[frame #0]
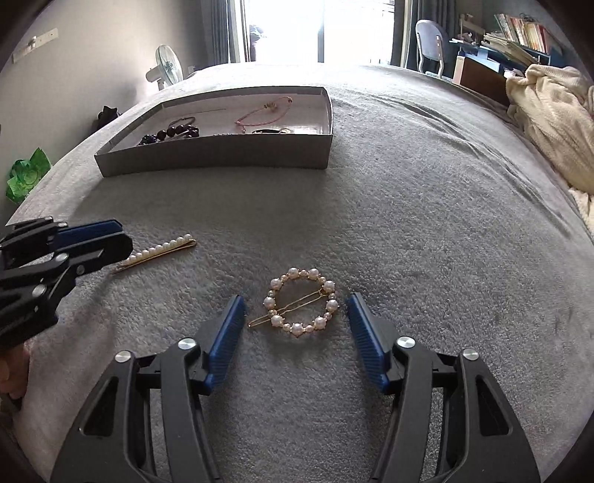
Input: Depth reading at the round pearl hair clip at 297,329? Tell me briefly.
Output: It's 10.6 cm away.
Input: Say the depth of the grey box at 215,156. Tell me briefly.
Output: Roughly 19.7 cm.
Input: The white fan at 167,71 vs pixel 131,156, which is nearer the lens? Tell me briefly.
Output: Pixel 131,156 sits closer.
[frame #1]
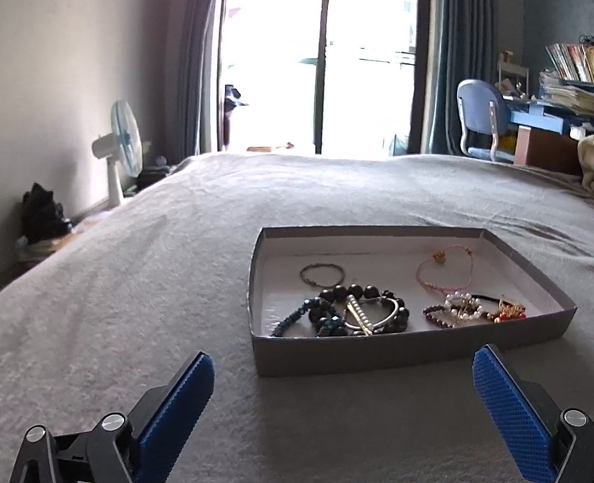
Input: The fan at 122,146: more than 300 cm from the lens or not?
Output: no
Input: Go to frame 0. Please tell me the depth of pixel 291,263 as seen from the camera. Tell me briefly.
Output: I'd say 13.5 cm.
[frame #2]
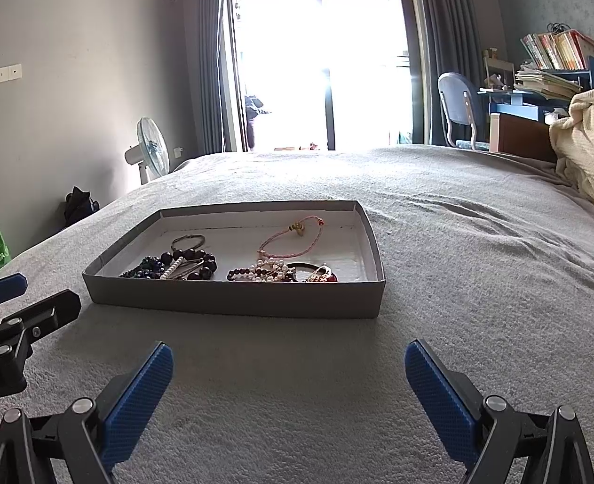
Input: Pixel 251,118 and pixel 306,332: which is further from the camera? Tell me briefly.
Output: My answer is pixel 251,118.
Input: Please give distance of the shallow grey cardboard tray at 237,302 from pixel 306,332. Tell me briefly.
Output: approx 6.0 cm
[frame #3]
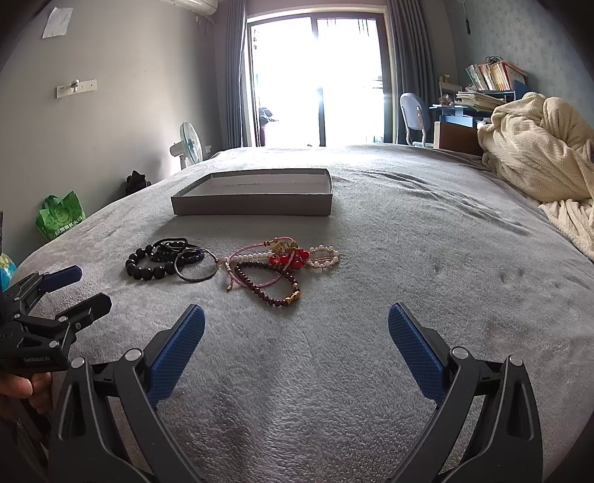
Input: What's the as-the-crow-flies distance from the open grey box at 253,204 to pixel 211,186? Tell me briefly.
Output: Looks like 23.4 cm.
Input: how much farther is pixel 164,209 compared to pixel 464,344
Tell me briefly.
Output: Pixel 164,209 is 30.1 cm farther back.
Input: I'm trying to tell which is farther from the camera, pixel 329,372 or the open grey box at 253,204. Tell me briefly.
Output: The more distant is the open grey box at 253,204.
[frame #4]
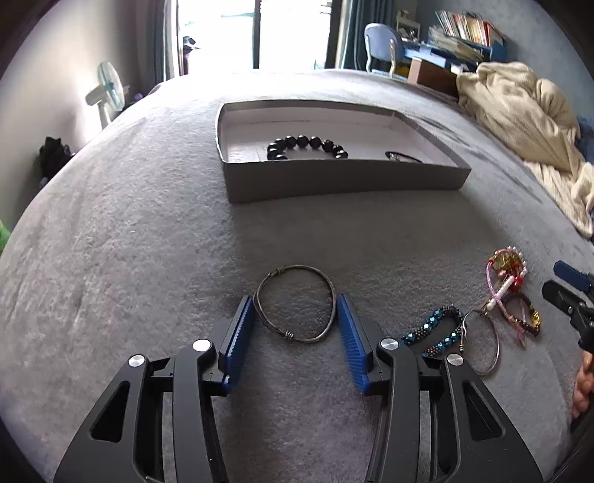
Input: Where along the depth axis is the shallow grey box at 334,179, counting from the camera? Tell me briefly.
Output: Maybe 18.0 cm.
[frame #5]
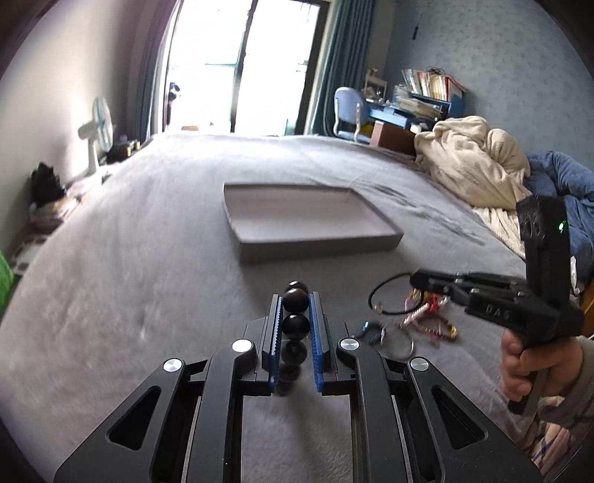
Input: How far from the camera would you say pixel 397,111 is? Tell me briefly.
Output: 146.5 cm from the camera.
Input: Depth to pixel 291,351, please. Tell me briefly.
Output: Somewhere near 11.2 cm.
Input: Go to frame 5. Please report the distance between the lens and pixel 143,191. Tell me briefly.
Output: Looks like 39.5 cm.
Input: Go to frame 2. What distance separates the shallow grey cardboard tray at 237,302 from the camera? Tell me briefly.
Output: That's 22.6 cm.
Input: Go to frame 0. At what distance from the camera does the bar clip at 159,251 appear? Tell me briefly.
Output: That's 13.8 cm.
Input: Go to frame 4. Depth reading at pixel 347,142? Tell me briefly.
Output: 27.7 cm from the camera.
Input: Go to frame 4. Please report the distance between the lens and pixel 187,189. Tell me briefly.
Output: 18.5 cm from the camera.
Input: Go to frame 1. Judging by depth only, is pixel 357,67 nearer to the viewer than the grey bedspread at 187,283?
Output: no
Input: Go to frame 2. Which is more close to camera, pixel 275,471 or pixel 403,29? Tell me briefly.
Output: Pixel 275,471 is closer to the camera.
